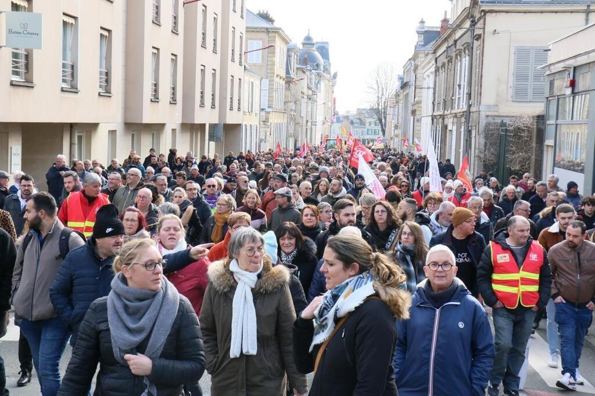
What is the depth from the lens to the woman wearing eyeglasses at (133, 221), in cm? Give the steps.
Edges: (131, 206), (137, 238)
Actual span parallel to the image plane: about 30.4 cm
Span in pixels = sqrt((137 - 131)^2 + (238 - 206)^2) = 33 px
Focal length: about 770 px
Depth = focal length * actual span / span in pixels = 770 * 30.4 / 33 = 709.3 cm
